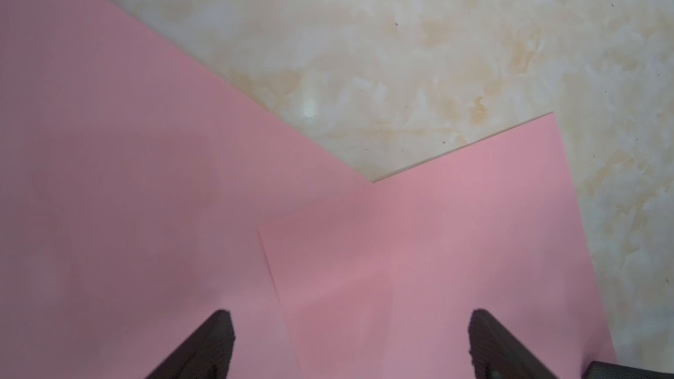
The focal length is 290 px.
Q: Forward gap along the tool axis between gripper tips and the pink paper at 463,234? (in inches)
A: 2.3 in.
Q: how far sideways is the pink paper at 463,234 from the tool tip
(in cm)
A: 5.9 cm right.
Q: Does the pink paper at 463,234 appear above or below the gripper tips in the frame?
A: Above.
